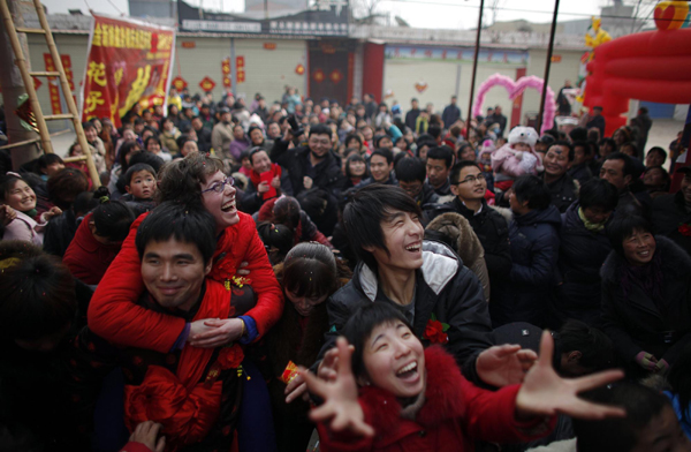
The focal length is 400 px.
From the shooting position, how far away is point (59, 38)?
14.5m

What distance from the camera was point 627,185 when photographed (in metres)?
3.72

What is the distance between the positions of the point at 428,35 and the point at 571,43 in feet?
23.7

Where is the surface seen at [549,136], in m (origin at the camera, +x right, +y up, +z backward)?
(3.01, 1.32, -5.82)

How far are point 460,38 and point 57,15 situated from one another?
16573 mm

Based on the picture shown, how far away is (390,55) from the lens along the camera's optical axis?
18.3 metres

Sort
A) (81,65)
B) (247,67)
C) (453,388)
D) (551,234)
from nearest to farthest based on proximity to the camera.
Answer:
(453,388) < (551,234) < (81,65) < (247,67)

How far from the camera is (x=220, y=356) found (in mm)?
1584

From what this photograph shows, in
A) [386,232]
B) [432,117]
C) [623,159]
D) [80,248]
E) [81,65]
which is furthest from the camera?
[81,65]

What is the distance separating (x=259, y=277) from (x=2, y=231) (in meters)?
2.15

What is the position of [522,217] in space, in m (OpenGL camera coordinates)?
(1.31, 0.06, -2.92)

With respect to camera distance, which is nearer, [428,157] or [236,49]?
[428,157]

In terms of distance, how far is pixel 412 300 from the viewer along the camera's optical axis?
63.6 inches

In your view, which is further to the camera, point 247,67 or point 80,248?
point 247,67

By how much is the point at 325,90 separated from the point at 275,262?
17915mm

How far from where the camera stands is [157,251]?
4.70 feet

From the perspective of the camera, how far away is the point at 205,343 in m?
1.49

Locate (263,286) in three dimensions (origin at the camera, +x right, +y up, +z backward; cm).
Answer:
(-38, -28, -181)

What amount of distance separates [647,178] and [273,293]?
4737 millimetres

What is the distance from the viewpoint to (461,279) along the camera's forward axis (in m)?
1.59

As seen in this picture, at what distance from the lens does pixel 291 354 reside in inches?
72.9

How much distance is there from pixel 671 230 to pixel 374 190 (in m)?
2.90

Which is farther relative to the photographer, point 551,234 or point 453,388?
point 551,234
